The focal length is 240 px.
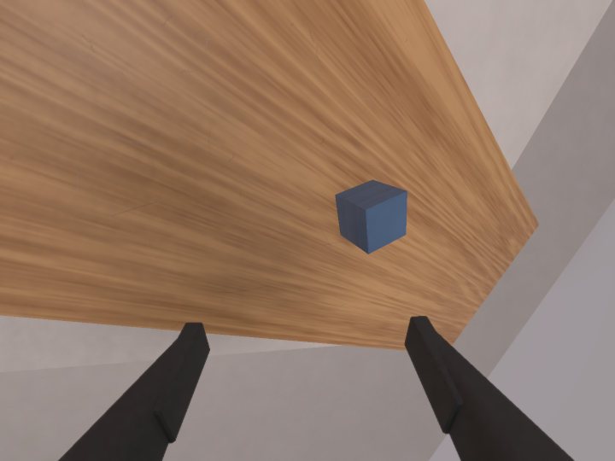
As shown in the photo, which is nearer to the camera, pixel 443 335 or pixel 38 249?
pixel 38 249

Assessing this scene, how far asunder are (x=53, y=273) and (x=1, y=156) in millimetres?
57

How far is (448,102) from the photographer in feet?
0.659

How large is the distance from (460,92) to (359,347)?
5.382ft

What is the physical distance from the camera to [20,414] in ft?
2.531

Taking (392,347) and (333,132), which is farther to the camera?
(392,347)

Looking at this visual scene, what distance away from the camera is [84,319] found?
5.42 inches

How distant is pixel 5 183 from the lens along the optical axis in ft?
0.337

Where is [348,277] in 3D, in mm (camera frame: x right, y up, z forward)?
(38, -45, 229)

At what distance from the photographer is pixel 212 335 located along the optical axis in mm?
184

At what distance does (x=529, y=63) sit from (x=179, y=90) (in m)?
0.309

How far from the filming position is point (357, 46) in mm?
149

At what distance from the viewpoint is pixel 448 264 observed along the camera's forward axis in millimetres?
310

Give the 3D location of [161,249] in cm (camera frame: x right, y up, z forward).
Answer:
(-8.5, -1.1, 14.2)

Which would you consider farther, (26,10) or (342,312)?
(342,312)

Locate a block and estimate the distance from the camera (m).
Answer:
(372, 214), 0.160 m

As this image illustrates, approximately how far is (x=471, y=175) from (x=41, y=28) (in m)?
0.320

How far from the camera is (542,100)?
26.6 centimetres
